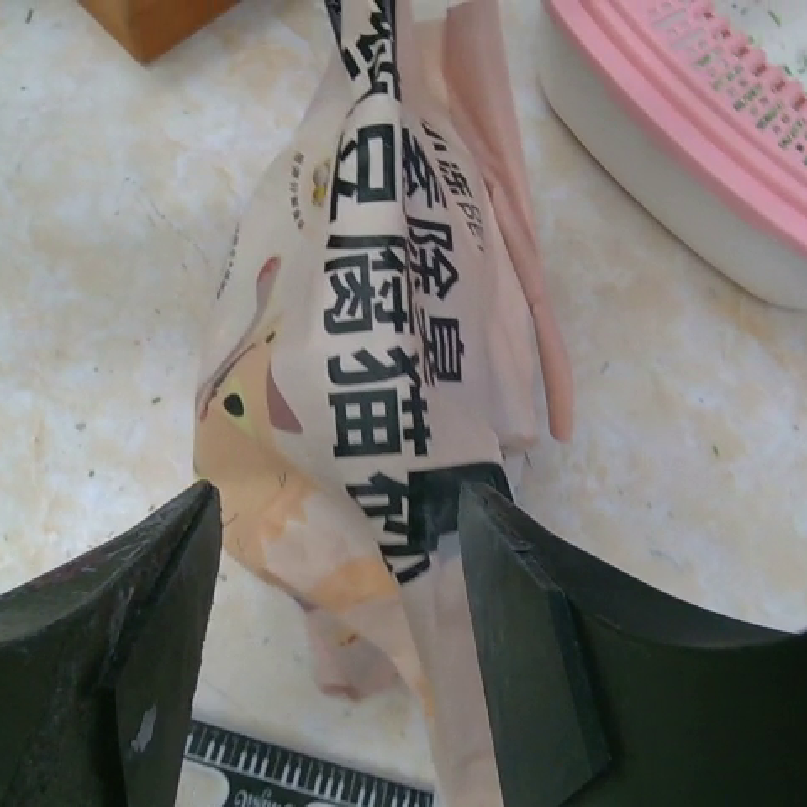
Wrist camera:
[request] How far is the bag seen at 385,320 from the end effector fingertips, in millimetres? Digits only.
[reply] 46
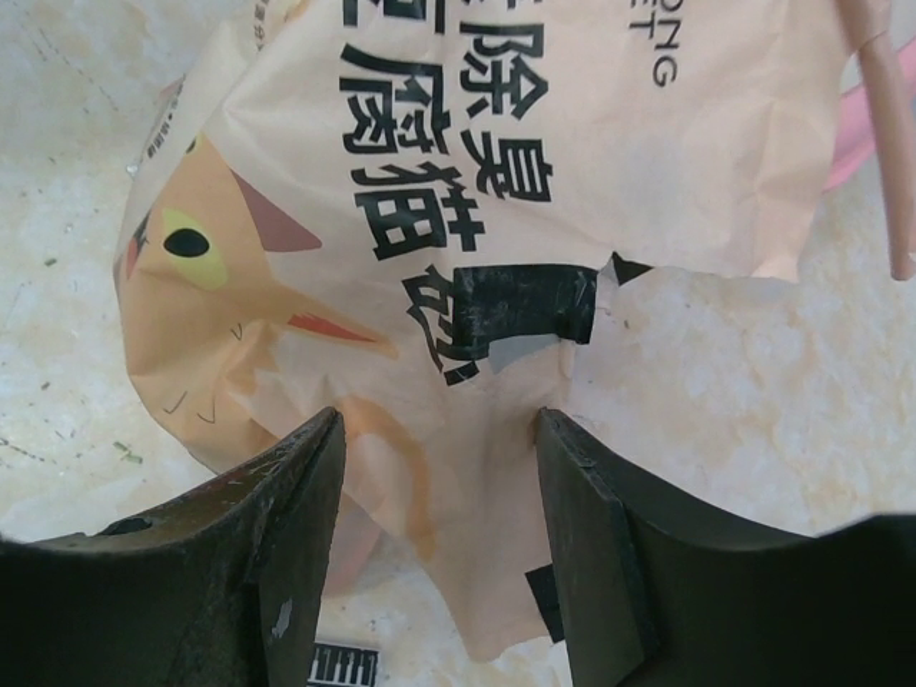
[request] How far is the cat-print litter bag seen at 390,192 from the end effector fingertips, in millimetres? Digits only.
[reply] 61
